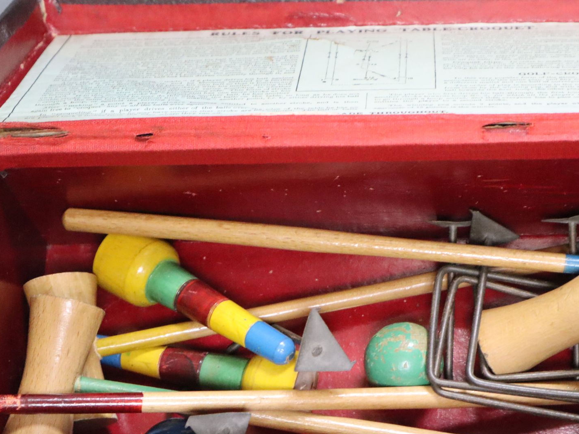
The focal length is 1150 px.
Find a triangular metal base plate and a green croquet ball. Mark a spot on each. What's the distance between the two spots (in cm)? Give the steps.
Triangular metal base plate: pixel (220, 428), depth ≈ 42.0 cm
Green croquet ball: pixel (397, 356), depth ≈ 44.9 cm
Difference across the image ≈ 7.0 cm
Depth difference = 44.9 - 42.0 = 2.9 cm
Straight-line distance = √(difference across the image² + depth difference²) = √(7.0² + 2.9²) = 7.6 cm
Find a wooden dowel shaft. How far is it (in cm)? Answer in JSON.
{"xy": [263, 399], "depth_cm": 42.9}
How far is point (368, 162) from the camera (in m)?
0.445
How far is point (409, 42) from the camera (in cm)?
47.6
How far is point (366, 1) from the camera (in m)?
0.482
